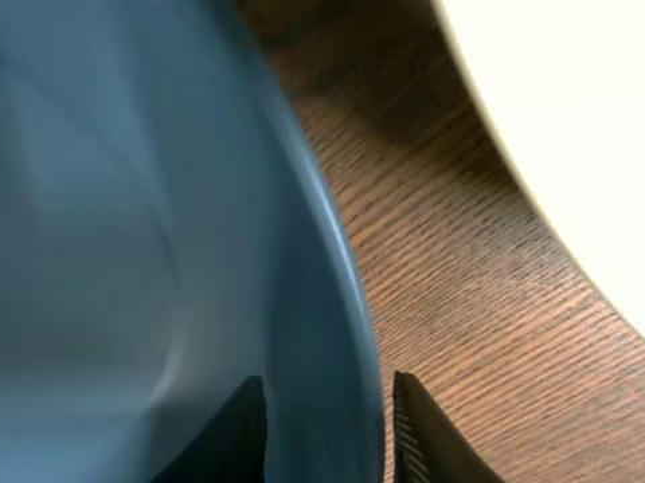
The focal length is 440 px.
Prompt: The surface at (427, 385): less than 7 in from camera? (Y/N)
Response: Y

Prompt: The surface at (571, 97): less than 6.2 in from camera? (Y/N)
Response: Y

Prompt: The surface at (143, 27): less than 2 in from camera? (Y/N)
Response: N

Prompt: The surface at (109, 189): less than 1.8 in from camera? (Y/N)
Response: N

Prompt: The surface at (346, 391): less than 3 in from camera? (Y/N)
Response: N

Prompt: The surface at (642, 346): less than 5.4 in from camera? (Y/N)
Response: Y

